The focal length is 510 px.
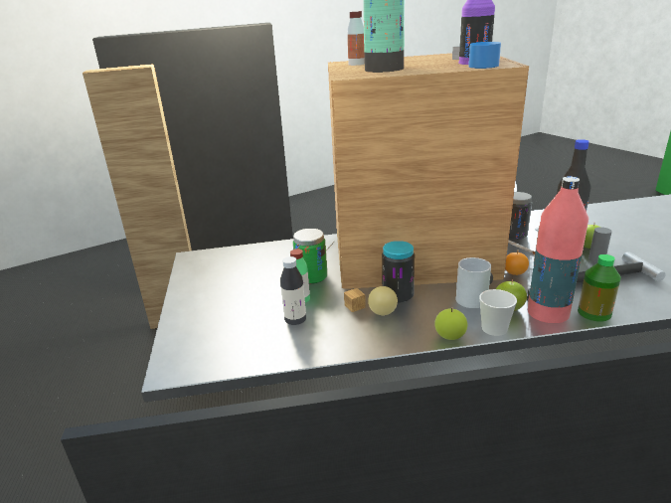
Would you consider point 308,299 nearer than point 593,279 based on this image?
No

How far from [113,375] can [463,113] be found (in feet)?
5.509

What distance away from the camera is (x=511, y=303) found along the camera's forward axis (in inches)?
43.05

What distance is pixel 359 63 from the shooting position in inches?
49.64

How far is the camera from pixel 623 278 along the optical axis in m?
1.275

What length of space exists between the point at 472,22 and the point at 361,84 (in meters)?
0.277

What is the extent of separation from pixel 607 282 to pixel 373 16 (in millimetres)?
738

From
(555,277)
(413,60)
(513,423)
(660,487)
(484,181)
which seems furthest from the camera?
(413,60)

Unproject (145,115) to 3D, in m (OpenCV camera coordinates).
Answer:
(-0.710, -0.507, 1.894)

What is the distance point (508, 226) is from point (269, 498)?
32.34 inches

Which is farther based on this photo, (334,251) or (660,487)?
(334,251)

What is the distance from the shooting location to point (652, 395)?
2.545 ft

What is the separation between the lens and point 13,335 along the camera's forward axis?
230.5 centimetres

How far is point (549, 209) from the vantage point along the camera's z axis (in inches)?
41.30

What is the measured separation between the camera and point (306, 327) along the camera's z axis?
1.153 metres

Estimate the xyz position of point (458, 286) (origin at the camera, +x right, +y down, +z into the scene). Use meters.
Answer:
(0.285, 0.082, 1.195)

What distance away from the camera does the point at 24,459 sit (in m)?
1.649

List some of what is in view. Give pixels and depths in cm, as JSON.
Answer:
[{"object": "cup", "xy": [496, 316], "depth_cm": 106.4}, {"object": "jar", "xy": [399, 268], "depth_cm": 117.9}, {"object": "bottle", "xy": [558, 254], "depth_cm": 105.4}]
